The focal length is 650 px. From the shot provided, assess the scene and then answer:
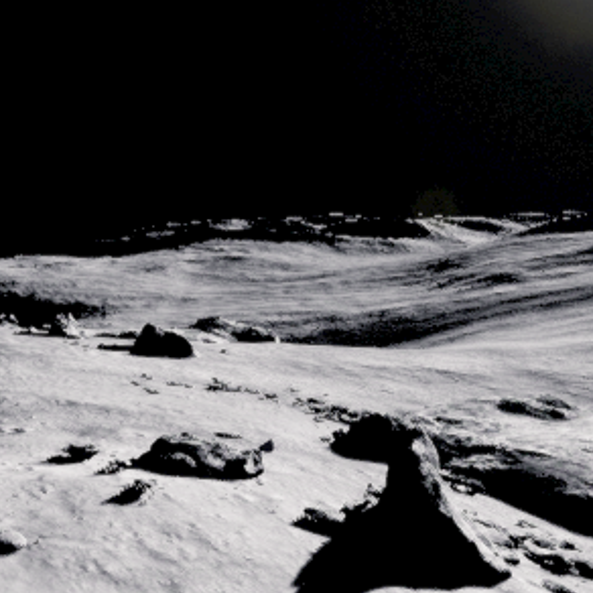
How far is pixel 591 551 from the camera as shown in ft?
56.5

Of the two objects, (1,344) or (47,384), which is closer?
(47,384)

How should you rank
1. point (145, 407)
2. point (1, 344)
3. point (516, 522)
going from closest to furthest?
point (516, 522) → point (145, 407) → point (1, 344)

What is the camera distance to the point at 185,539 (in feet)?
43.3

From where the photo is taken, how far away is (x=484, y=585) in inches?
538

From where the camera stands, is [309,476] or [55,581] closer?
[55,581]

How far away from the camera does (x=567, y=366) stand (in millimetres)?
64184

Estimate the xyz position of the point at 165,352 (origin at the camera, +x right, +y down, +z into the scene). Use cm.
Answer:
(-1123, 529, 5980)

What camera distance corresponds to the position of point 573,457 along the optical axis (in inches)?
1049

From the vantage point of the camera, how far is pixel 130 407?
32.5 metres

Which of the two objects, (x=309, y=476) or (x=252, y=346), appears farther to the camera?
(x=252, y=346)

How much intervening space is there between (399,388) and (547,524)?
98.3 feet

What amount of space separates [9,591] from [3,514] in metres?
3.57

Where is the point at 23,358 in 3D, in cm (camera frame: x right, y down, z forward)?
(-1821, 447, 4685)

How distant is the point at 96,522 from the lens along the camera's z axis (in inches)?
526

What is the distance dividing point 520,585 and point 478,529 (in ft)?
7.24

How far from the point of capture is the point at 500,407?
4157 centimetres

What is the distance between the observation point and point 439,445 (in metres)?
30.2

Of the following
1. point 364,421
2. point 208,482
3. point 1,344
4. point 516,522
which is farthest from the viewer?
point 1,344

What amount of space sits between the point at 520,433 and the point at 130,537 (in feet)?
87.3

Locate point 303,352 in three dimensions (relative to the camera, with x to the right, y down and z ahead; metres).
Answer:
(1.27, 6.51, 72.00)

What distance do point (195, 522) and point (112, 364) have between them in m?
36.0

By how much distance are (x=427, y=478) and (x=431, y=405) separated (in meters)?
31.9
